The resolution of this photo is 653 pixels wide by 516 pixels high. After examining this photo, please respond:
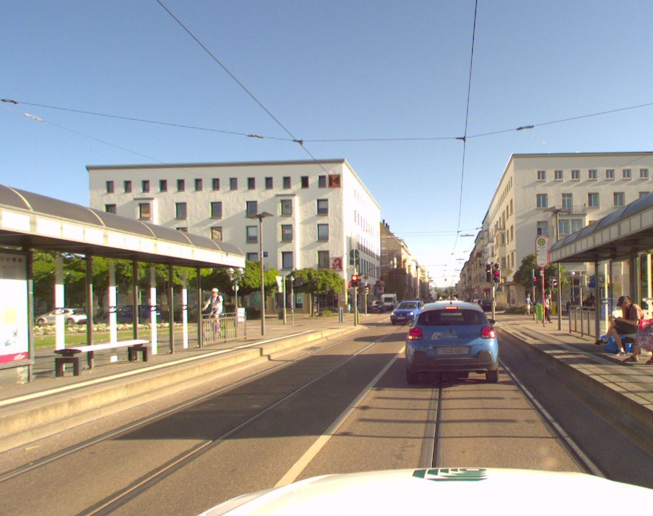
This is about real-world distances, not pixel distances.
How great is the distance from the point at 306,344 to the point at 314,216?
40.6 metres

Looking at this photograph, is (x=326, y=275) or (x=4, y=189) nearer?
(x=4, y=189)

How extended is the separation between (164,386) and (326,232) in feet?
155

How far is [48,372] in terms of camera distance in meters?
10.4

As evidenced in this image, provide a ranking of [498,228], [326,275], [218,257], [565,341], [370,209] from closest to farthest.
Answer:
[565,341] → [218,257] → [326,275] → [498,228] → [370,209]

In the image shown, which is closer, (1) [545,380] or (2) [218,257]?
(1) [545,380]

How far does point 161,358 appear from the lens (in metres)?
11.8

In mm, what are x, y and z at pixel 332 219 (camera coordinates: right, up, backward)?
(1124, 4351, -54985)

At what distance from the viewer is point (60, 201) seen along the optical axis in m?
8.47

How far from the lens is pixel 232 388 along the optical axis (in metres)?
8.85

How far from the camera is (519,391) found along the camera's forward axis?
6.64 m

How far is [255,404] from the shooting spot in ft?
23.5

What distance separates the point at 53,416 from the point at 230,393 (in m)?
2.51

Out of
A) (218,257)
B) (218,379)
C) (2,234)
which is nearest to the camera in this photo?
(2,234)

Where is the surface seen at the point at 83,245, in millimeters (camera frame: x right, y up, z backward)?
(-3847, 155, -8863)

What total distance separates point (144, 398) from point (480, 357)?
5438mm

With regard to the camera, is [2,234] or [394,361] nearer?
[2,234]

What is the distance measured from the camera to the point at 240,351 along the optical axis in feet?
39.7

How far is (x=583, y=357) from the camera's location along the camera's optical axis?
7.45 m

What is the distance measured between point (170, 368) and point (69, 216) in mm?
3023

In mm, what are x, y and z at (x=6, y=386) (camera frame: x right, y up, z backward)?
(-4831, -2052, -8492)

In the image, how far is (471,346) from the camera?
7329mm

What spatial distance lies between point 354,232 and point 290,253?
7961mm
